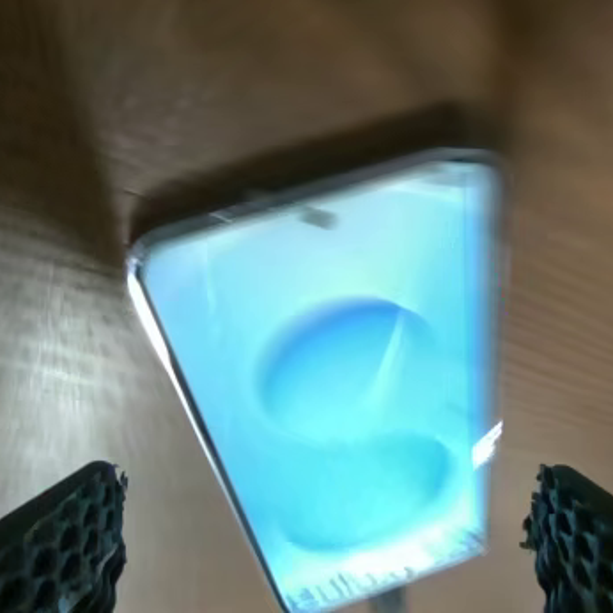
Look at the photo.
Query: Along the direction of approach, how far does the phone lie ahead of the tips?
Result: 3.8 centimetres
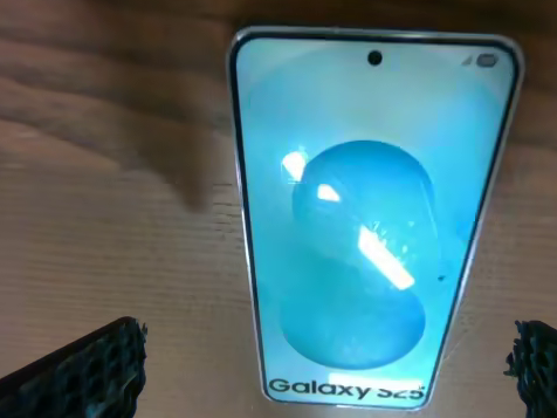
Query: Along the direction of approach, how far does the phone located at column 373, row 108 lie ahead of the tips?
Result: 2.4 centimetres
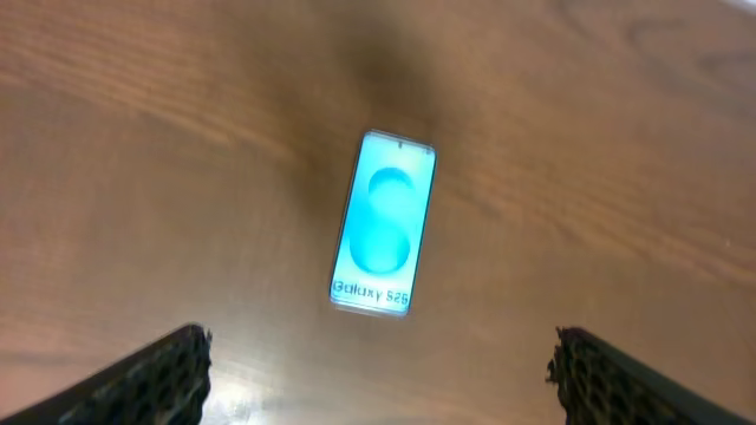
Query: Along the direction of approach, how far does the phone located at column 395, row 169 lie ahead of the tips?
Result: 24.5 centimetres
